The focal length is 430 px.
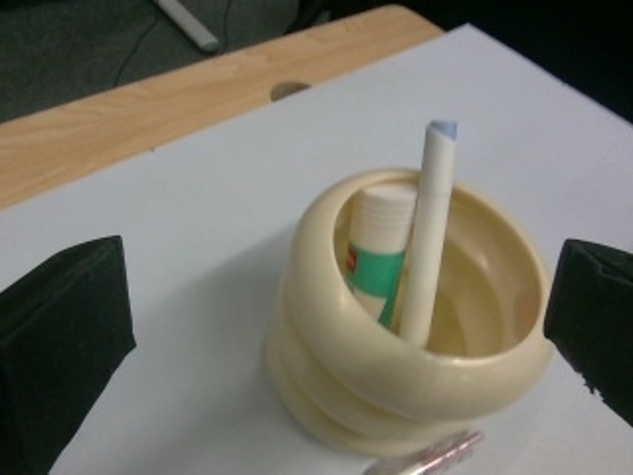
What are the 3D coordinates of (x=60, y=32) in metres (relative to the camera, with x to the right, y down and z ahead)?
(-0.832, -0.665, 1.338)

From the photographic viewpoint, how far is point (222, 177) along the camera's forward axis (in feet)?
0.939

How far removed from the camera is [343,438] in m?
0.183

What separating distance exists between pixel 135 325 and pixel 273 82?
0.268 metres

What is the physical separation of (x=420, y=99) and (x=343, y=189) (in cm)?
25.6

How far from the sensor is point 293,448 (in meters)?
0.198

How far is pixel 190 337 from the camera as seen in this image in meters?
0.218

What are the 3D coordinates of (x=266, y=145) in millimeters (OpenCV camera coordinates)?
(-37, -68, 313)

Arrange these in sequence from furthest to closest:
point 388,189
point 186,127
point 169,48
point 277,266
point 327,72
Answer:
point 169,48 → point 327,72 → point 186,127 → point 277,266 → point 388,189

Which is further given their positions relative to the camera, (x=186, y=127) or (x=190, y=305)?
(x=186, y=127)

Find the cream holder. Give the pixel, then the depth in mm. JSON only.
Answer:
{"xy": [402, 375], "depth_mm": 136}

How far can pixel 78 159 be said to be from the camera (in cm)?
29.6

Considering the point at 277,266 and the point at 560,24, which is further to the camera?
the point at 560,24

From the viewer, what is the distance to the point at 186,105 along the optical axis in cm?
35.4

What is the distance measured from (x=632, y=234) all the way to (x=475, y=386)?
28.6cm

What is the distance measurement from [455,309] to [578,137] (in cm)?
28.8

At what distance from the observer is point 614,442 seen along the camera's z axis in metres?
0.237

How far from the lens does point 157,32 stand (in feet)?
4.744
